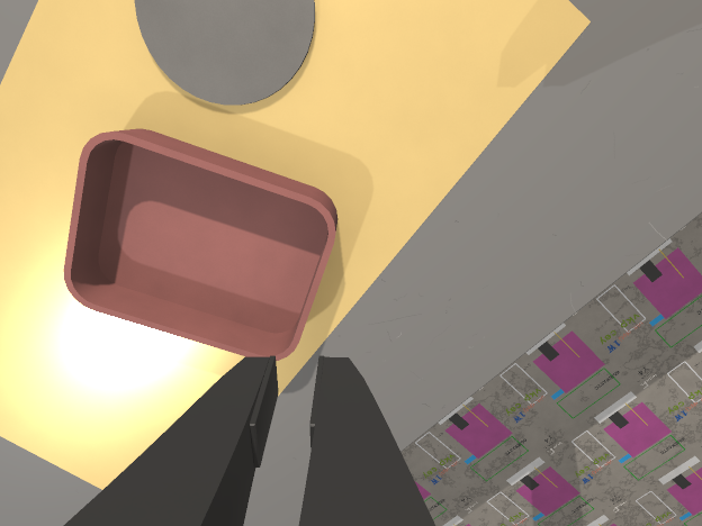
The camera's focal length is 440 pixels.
Q: Give me the range from the camera to the tray at column 196, row 243. Give it in millimetres. Just the number.
A: 295
Q: depth of the spot at pixel column 321, row 307
Give it in millimetres. Just the number.
A: 313
Q: How much distance separates the camera from the coaster at column 227, row 39, in millimetres? Just the number.
A: 253
Q: Work out how far the spot at pixel column 338, row 268 is from the camera's viewpoint. Give it in millimetres. Just the number.
A: 303
Q: What's the straight distance from the tray at column 196, row 243 over to the spot at pixel column 24, row 45, in millimetres? Just the number.
A: 149
Q: Tell me how far it is between the coaster at column 227, row 39 and the spot at pixel column 513, row 269. Give it in millimetres. Just the number.
A: 230
Q: For the log: distance between the spot at pixel column 321, row 307 and the spot at pixel column 154, row 400, in millimetres? Just the number.
A: 152
Q: So how much further back is the spot at pixel column 154, row 400 than the spot at pixel column 24, row 45, then, in millimetres? Just the number.
A: 82
